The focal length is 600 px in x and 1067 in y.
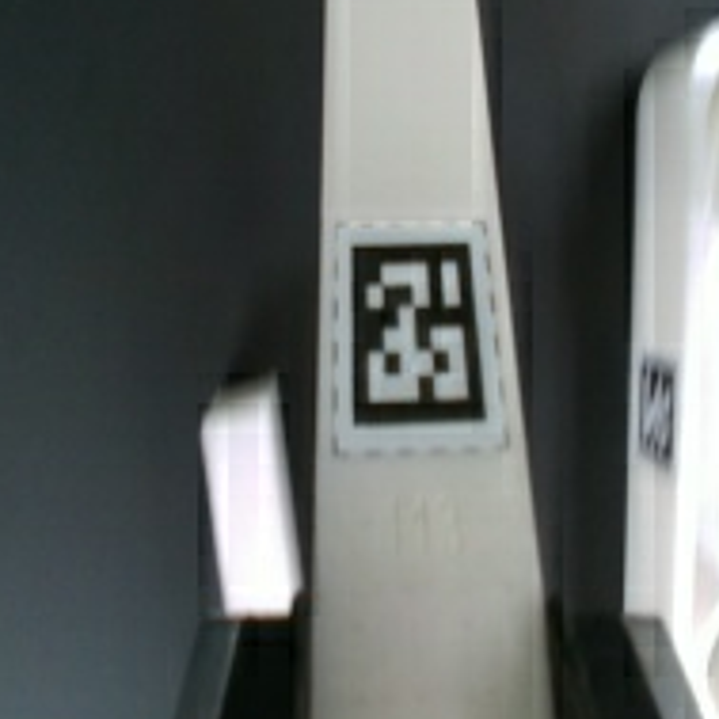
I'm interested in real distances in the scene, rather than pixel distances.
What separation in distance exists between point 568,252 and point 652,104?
40 mm

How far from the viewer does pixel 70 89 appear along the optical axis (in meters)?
0.20

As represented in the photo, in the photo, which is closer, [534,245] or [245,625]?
[245,625]

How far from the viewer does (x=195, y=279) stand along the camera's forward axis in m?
0.21

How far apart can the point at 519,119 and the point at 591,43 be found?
0.03 metres

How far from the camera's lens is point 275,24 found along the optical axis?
207 millimetres

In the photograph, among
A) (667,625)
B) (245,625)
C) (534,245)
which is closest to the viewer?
(245,625)

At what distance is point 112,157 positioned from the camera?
20.6cm

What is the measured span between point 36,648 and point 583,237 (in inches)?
8.27

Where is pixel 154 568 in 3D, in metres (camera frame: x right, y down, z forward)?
(-0.071, 0.041, 0.214)

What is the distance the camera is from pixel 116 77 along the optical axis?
0.20m

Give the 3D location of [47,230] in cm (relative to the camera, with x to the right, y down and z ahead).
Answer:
(-10.4, -2.4, 20.5)

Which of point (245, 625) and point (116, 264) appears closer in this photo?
point (245, 625)

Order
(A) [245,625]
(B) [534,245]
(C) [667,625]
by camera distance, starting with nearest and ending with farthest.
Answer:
(A) [245,625] → (C) [667,625] → (B) [534,245]

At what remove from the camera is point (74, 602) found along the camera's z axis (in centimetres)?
21.3

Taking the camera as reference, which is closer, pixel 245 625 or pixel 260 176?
pixel 245 625

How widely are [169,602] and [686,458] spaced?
17.7 centimetres

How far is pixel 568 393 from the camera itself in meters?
0.22

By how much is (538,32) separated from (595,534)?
108mm

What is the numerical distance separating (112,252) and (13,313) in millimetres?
34

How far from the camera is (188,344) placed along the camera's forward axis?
0.692 feet

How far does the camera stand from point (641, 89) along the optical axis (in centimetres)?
21.8

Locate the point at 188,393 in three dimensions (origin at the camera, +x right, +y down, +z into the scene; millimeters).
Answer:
(-59, 7, 212)
